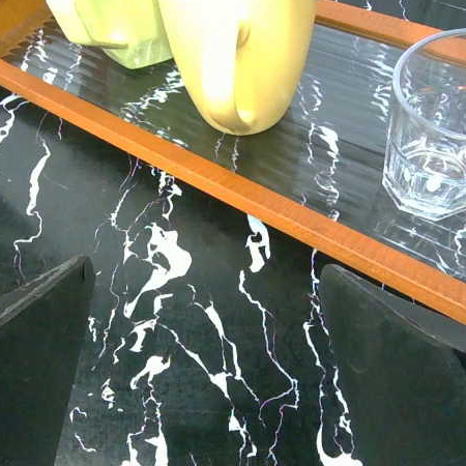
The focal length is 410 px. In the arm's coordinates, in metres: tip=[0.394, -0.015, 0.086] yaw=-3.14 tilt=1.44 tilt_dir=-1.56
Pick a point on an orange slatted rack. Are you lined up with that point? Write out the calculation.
Orange slatted rack: at (181, 156)
Going straight down, the gripper lands at: (217, 335)
Error right in the image ≈ -0.018 m
Error up in the image ≈ 0.100 m
Image right, in the arm's axes = (cos(yaw), sin(yaw)) = (cos(-3.14), sin(-3.14)) = (-1.000, -0.002)
Image up, in the arm's axes = (-sin(yaw), cos(yaw)) = (0.002, -1.000)
Move = error right * image right + error up * image up = -0.018 * (-1.000, -0.002) + 0.100 * (0.002, -1.000) = (0.018, -0.100) m
Target = tip + move = (0.394, -0.015) + (0.018, -0.100) = (0.412, -0.115) m
Distance to move = sqrt(0.018^2 + (-0.100)^2) = 0.102 m
Lined up (within 0.02 m)? 0.102 >= 0.02, so no
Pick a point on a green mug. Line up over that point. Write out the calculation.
Green mug: at (103, 16)
Going straight down, the gripper lands at: (217, 335)
Error right in the image ≈ -0.060 m
Error up in the image ≈ 0.171 m
Image right, in the arm's axes = (cos(yaw), sin(yaw)) = (cos(-3.14), sin(-3.14)) = (-1.000, -0.002)
Image up, in the arm's axes = (-sin(yaw), cos(yaw)) = (0.002, -1.000)
Move = error right * image right + error up * image up = -0.060 * (-1.000, -0.002) + 0.171 * (0.002, -1.000) = (0.060, -0.171) m
Target = tip + move = (0.394, -0.015) + (0.060, -0.171) = (0.454, -0.186) m
Distance to move = sqrt(0.060^2 + (-0.171)^2) = 0.181 m
Already lined up (within 0.02 m)? 0.181 >= 0.02, so no
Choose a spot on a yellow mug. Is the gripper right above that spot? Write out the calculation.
Yellow mug: at (233, 40)
Going straight down, the gripper lands at: (217, 335)
Error right in the image ≈ 0.017 m
Error up in the image ≈ 0.084 m
Image right, in the arm's axes = (cos(yaw), sin(yaw)) = (cos(-3.14), sin(-3.14)) = (-1.000, -0.002)
Image up, in the arm's axes = (-sin(yaw), cos(yaw)) = (0.002, -1.000)
Move = error right * image right + error up * image up = 0.017 * (-1.000, -0.002) + 0.084 * (0.002, -1.000) = (-0.017, -0.084) m
Target = tip + move = (0.394, -0.015) + (-0.017, -0.084) = (0.377, -0.099) m
Distance to move = sqrt((-0.017)^2 + (-0.084)^2) = 0.086 m
Lined up (within 0.02 m)? 0.086 >= 0.02, so no
